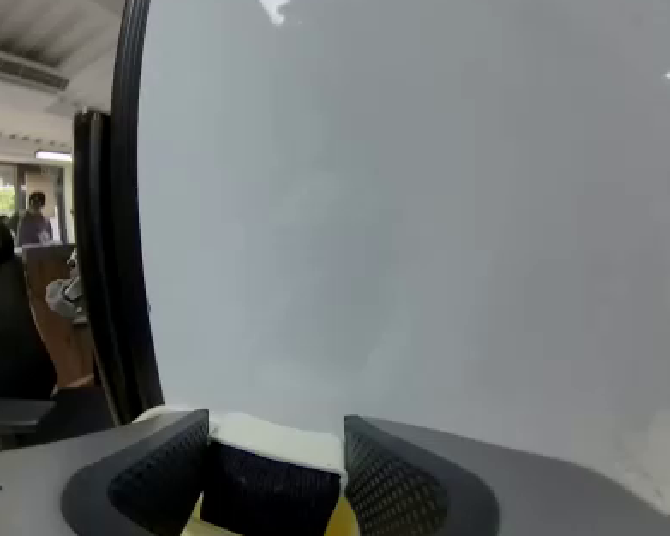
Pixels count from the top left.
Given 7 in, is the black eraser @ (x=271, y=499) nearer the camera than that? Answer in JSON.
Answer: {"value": true}
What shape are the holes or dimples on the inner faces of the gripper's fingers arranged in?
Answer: They form a regular grid-like pattern.
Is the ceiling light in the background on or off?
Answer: It looks switched on.
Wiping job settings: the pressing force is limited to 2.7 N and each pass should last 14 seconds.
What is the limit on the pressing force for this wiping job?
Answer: The pressing force is limited to 2.7 N.
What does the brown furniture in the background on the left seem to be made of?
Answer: It seems to be made of wood.
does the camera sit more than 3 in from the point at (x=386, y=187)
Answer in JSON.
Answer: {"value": true}
